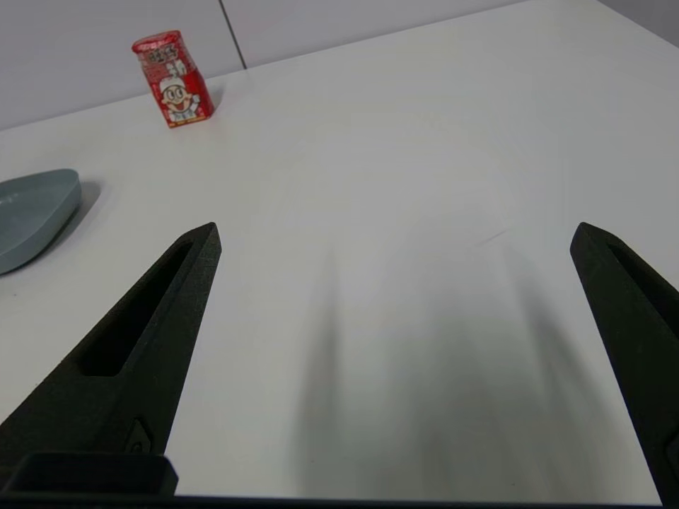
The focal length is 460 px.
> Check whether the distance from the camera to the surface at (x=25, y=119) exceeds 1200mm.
No
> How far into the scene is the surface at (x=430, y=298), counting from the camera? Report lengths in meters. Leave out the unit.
0.223
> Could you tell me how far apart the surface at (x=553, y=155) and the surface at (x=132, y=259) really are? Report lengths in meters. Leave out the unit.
0.287
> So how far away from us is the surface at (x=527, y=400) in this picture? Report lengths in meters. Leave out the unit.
0.171
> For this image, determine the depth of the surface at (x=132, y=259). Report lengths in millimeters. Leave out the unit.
317
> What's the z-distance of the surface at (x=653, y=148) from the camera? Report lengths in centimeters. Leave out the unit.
26.5
